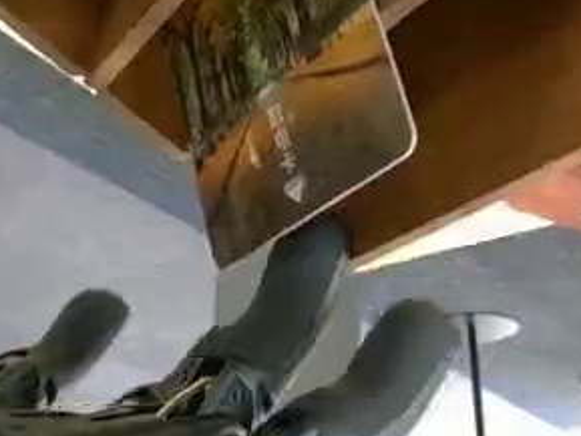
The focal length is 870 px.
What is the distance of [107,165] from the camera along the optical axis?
2.028 meters

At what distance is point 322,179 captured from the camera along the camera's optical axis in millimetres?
136

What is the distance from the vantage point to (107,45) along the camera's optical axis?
15.7cm

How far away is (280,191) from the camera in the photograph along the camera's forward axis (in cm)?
14.4

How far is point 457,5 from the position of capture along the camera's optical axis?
161 mm

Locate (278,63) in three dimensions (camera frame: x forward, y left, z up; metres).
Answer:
(0.145, 0.002, 0.026)

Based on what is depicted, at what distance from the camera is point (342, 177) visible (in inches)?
5.21

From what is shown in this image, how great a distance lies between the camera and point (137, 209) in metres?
2.234

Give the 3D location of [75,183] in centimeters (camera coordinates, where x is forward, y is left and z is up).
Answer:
(210.0, 52.7, 8.3)

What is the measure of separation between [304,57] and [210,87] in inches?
1.07

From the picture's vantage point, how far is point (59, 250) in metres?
2.434

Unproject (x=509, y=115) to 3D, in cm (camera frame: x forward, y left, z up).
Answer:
(14.1, -3.5, 1.6)

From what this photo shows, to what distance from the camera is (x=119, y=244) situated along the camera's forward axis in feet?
7.900

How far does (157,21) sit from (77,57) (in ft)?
0.079
